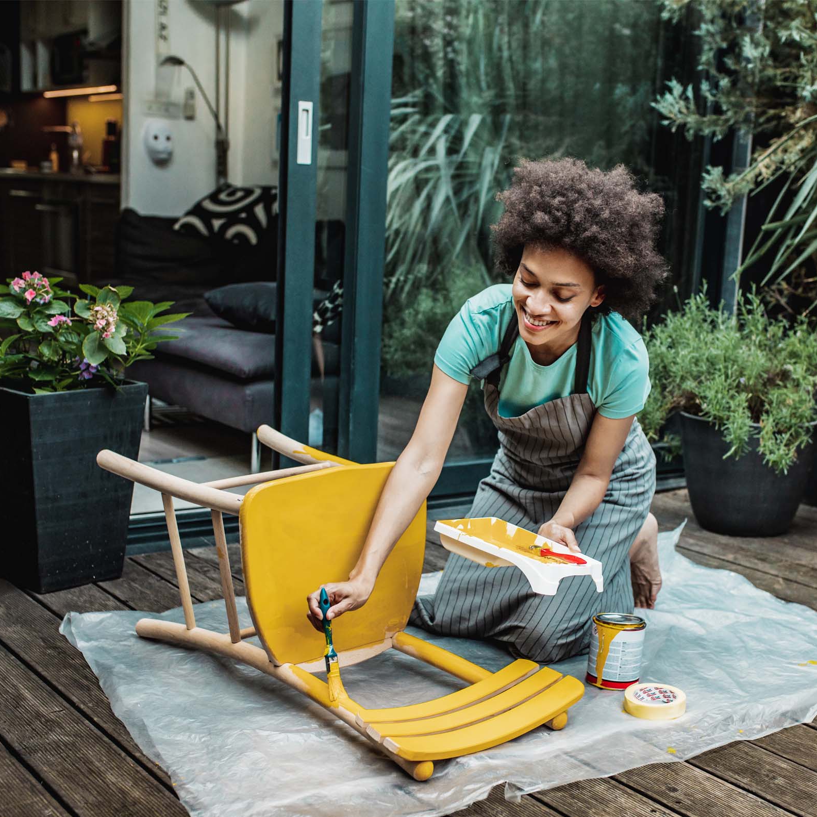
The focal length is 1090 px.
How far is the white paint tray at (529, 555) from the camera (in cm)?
188.9
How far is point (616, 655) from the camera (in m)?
2.094
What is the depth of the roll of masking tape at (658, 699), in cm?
201.0
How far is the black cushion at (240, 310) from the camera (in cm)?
366.8
